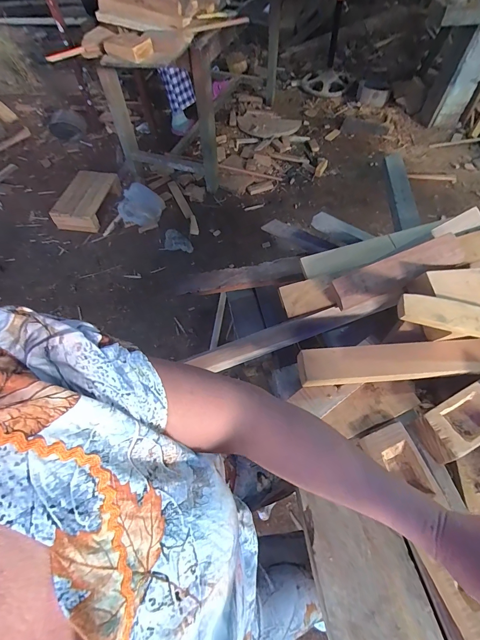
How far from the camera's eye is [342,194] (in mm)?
1935

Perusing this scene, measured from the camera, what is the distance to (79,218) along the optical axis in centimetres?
165.1

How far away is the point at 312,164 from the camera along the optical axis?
2089 mm

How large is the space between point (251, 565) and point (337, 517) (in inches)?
5.08

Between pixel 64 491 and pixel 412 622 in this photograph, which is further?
pixel 412 622

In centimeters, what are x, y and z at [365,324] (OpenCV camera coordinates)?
(22.4, 0.8, 56.8)

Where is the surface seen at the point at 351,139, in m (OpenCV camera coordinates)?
(0.807, -1.309, 2.304)

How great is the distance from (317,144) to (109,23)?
1384 mm

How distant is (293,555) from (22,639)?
448 mm

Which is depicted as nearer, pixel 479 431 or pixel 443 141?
pixel 479 431

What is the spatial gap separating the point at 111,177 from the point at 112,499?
1.917 metres

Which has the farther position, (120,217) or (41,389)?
(120,217)

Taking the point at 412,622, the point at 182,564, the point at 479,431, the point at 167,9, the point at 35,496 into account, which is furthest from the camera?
the point at 167,9

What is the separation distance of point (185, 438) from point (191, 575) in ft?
0.284

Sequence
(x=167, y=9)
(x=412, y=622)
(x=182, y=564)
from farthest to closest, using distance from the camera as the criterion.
(x=167, y=9)
(x=412, y=622)
(x=182, y=564)

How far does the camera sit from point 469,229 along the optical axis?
57.4cm

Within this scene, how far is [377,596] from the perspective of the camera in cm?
37.8

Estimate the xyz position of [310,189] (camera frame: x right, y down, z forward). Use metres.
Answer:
(0.434, -0.804, 1.956)

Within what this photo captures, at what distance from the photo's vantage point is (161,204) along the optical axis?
1.816 meters

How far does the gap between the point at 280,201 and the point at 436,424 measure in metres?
1.690

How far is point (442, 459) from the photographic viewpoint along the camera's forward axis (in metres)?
0.447

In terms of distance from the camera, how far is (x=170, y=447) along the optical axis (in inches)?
8.94

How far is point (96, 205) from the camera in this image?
1744mm
